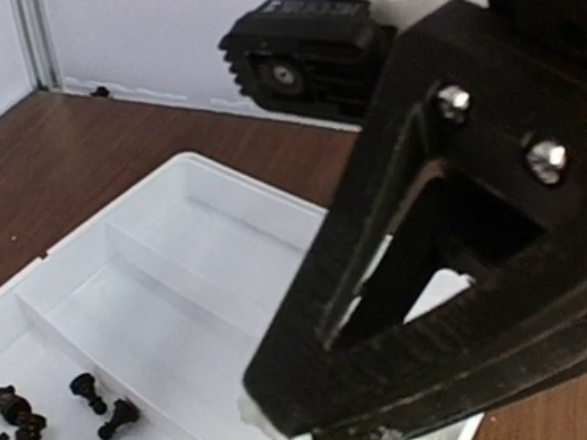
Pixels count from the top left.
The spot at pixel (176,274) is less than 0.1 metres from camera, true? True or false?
false
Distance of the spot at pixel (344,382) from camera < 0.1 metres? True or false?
true
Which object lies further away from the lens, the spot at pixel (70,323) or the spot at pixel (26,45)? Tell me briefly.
The spot at pixel (26,45) sits farther back.
